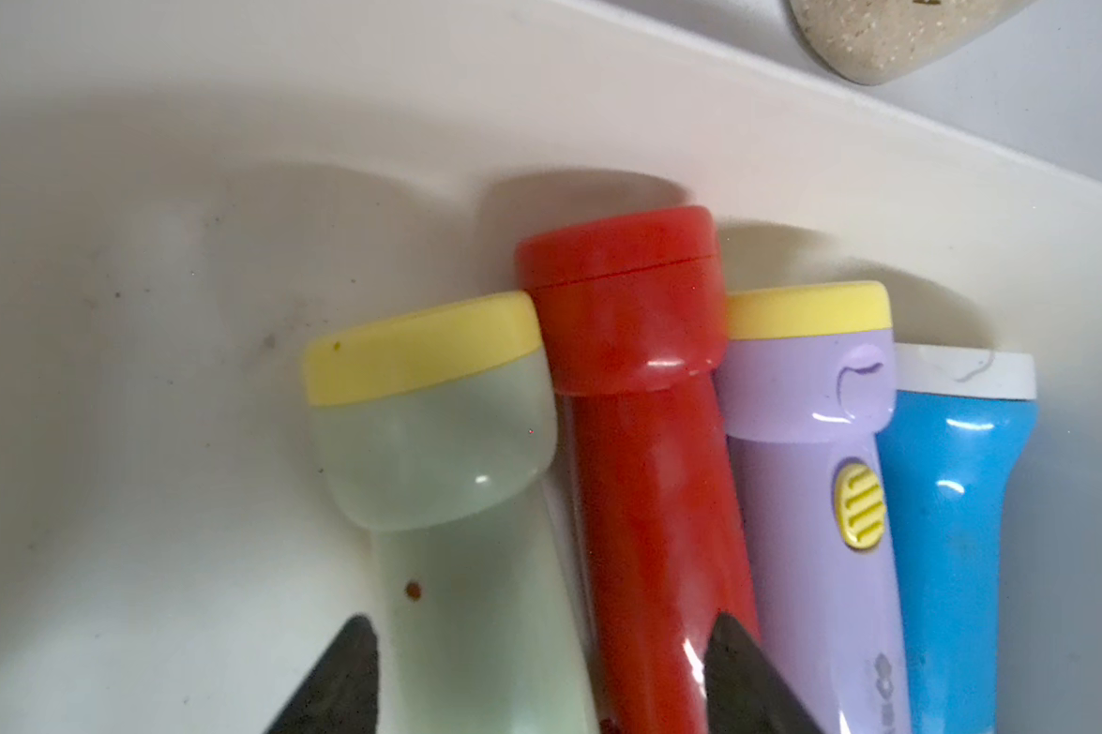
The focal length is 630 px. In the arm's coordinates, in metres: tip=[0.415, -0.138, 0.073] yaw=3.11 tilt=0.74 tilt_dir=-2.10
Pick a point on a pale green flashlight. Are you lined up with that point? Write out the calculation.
Pale green flashlight: at (430, 456)
Spot straight below the gripper: (497, 605)
Offset right in the image ≈ -0.012 m
Offset up in the image ≈ 0.025 m
Image right, in the arm's axes = (cos(yaw), sin(yaw)) = (cos(3.11), sin(3.11)) = (-1.000, 0.032)
Image up, in the arm's axes = (-sin(yaw), cos(yaw)) = (-0.032, -1.000)
Move = offset right × image right + offset up × image up = -0.012 × (-1.000, 0.032) + 0.025 × (-0.032, -1.000) = (0.011, -0.025) m
Target = tip + move = (0.415, -0.138) + (0.011, -0.025) = (0.426, -0.163) m
Distance to move = √(0.011² + (-0.025)²) = 0.027 m
Lined up (within 0.02 m)? 0.027 ≥ 0.02, so no
